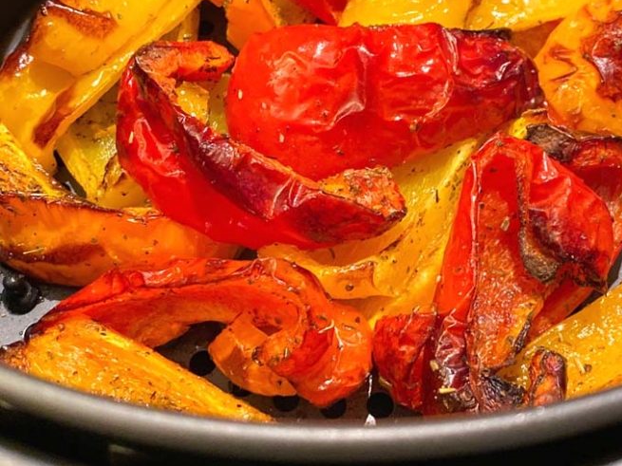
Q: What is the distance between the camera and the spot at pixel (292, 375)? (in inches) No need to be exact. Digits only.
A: 12
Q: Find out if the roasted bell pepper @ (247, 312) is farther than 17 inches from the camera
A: no
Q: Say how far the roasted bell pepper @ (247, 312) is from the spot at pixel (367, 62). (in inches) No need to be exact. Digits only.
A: 3
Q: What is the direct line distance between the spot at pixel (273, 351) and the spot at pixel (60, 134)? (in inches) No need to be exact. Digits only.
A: 4
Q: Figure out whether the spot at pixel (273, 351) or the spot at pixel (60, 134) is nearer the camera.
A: spot at pixel (273, 351)
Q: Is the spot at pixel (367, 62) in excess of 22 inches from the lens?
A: no
